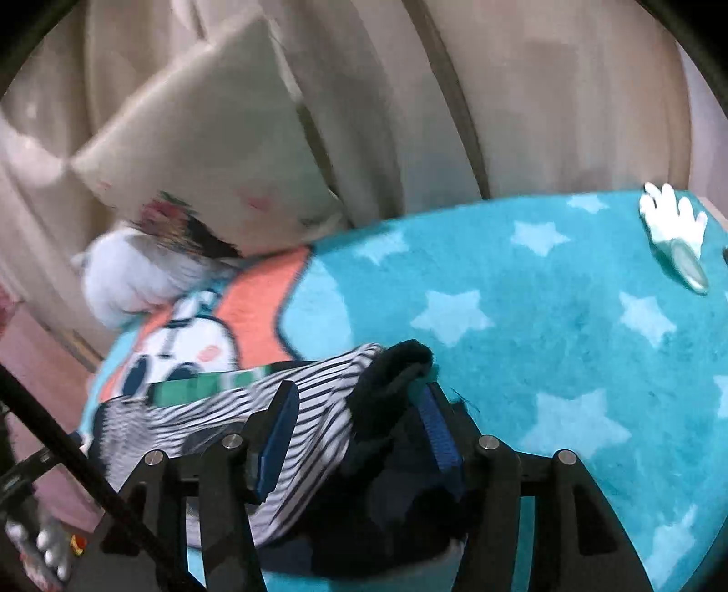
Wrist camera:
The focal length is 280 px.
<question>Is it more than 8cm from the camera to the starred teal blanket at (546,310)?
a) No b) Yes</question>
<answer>b</answer>
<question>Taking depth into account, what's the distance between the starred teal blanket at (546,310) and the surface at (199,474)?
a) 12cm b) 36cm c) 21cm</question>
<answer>c</answer>
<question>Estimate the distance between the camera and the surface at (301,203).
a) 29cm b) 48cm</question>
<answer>a</answer>
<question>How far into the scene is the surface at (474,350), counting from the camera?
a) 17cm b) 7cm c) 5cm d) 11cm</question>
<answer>a</answer>
